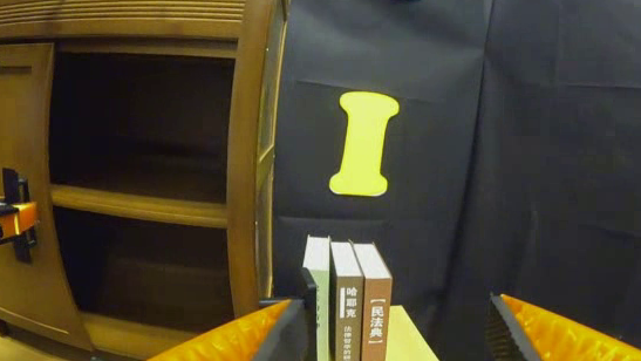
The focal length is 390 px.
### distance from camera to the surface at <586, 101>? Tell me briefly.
72.2 cm from the camera.

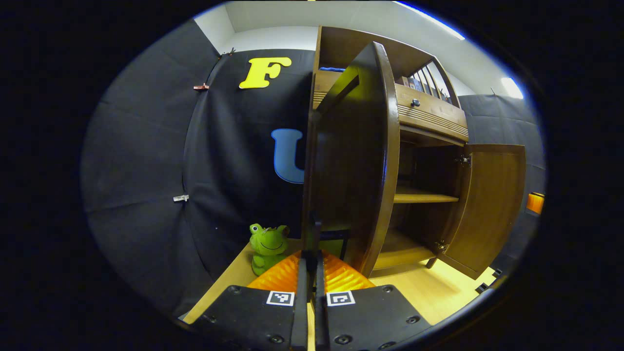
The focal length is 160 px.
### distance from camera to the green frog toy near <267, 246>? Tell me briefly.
47.0 cm from the camera.

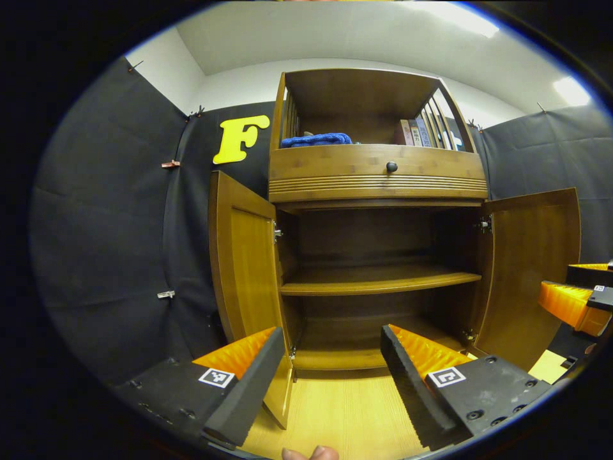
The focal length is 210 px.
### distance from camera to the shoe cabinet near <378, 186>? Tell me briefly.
43.3 cm from the camera.

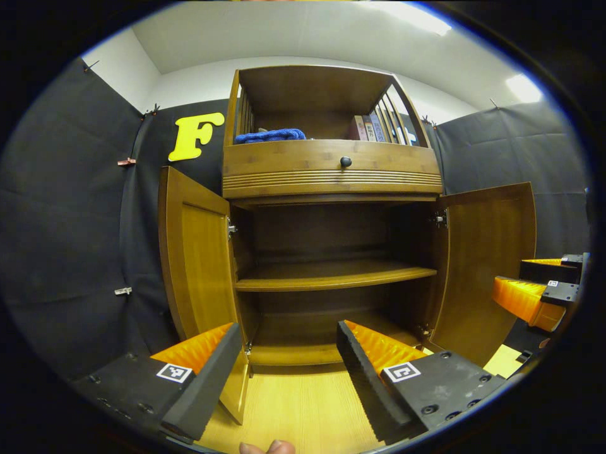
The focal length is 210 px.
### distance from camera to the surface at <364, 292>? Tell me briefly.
81.6 cm from the camera.

